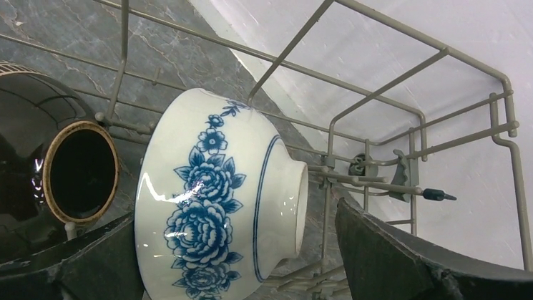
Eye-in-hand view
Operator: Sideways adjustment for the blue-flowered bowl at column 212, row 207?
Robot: left by 12 mm
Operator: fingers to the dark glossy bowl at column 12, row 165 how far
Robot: around 101 mm
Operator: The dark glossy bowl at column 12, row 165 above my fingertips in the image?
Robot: yes
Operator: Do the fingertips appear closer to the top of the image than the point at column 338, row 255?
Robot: yes
